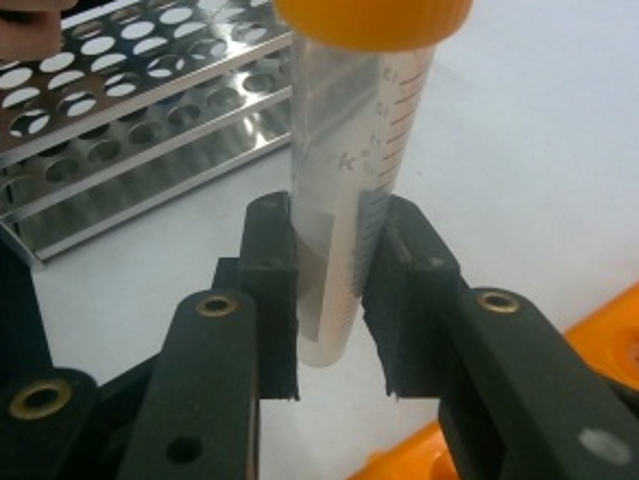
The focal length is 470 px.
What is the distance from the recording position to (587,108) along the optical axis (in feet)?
0.946

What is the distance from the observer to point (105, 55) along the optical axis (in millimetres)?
244

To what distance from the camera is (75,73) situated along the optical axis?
23.7 centimetres

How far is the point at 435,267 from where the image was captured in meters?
0.079

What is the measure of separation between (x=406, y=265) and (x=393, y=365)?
0.020m

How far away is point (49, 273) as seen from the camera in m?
0.248

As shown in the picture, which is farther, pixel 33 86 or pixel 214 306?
pixel 33 86

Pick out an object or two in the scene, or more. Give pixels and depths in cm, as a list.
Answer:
- shiny metal tube rack (103, 97): 22.1 cm
- orange screw cap (376, 7): 5.0 cm

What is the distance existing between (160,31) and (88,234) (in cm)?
11.8

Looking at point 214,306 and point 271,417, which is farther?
point 271,417

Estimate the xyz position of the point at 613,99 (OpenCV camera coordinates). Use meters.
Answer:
(0.175, -0.084, 0.291)

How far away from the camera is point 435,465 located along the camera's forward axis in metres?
0.130

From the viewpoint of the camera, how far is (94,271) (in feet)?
0.805

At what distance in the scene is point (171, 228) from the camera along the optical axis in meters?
0.259

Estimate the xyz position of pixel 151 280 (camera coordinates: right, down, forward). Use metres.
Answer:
(-0.086, 0.021, 0.238)

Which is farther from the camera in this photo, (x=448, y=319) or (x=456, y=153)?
(x=456, y=153)

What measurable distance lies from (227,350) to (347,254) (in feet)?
0.102

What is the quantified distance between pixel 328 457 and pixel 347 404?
21 mm
